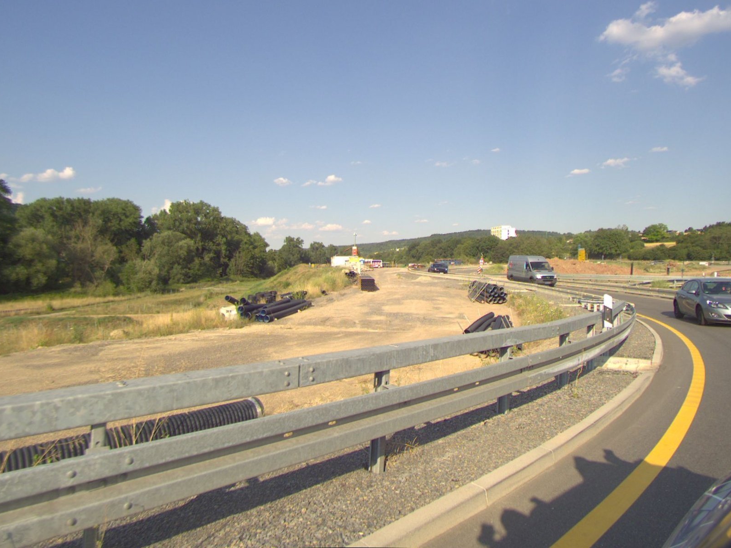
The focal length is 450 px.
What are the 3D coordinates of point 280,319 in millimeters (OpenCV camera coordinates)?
(-4319, 2219, 22900)

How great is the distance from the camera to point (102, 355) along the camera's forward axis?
502 inches

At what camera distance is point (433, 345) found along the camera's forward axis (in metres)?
14.9

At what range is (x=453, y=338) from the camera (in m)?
16.4

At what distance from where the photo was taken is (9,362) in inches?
459

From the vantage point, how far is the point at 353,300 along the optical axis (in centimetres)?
3081

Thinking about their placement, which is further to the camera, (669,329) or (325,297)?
(325,297)

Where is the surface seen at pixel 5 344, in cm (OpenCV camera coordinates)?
(-1147, 215, 1419)

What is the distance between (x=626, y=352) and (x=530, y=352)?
2.00 metres

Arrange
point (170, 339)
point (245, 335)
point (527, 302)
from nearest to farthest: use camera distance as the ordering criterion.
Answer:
1. point (170, 339)
2. point (245, 335)
3. point (527, 302)

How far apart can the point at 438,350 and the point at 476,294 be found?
17.2m

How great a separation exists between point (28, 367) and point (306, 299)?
21.0 m

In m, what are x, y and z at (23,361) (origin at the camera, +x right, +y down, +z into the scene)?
(-8.87, 2.21, 11.60)

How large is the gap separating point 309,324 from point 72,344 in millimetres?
9774

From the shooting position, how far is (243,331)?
63.0ft

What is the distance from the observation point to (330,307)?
27493mm

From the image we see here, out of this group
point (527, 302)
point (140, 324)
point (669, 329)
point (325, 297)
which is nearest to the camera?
point (669, 329)

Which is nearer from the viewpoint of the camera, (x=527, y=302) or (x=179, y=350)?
(x=179, y=350)

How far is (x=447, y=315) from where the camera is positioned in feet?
77.3

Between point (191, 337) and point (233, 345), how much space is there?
365 cm

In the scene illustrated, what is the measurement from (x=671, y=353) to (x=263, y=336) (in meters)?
12.9

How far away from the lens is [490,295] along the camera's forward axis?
29901 millimetres

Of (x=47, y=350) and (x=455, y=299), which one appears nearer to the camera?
(x=47, y=350)
